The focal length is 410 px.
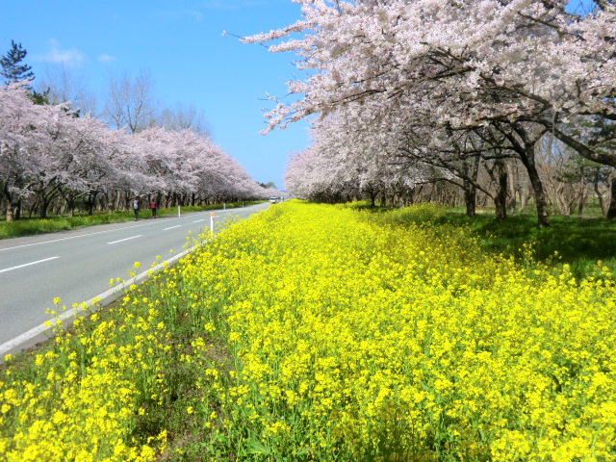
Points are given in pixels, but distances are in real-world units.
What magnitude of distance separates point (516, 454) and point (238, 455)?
1822 mm

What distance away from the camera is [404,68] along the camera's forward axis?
6.82m

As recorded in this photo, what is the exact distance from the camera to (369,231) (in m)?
13.0

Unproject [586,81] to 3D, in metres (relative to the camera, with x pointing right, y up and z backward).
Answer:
(4.52, 2.43, -6.62)

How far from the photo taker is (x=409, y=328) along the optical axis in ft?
14.6

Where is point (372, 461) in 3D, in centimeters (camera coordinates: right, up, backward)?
(42, -150, -265)

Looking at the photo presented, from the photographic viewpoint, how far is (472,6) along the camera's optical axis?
674cm

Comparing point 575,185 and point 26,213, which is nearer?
point 575,185

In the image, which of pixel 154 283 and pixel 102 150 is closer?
pixel 154 283

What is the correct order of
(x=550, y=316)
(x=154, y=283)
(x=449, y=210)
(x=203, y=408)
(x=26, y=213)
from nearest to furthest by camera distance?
(x=203, y=408), (x=550, y=316), (x=154, y=283), (x=449, y=210), (x=26, y=213)

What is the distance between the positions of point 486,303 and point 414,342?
2.03 meters

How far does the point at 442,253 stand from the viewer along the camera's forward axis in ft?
31.3

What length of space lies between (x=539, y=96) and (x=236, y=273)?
19.2ft

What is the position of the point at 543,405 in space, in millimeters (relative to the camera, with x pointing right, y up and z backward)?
(1756, -1304, -3045)

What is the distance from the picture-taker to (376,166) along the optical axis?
18.1 metres

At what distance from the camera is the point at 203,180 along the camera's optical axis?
6325cm

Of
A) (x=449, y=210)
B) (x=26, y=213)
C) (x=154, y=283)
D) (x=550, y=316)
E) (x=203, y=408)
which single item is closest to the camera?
(x=203, y=408)

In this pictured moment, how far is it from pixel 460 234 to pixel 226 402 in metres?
10.9

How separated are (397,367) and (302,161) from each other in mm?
64639

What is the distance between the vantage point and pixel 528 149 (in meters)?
13.4

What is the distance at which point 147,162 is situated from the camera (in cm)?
4594

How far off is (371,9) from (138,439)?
6.86 metres

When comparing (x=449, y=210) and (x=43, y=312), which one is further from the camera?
(x=449, y=210)
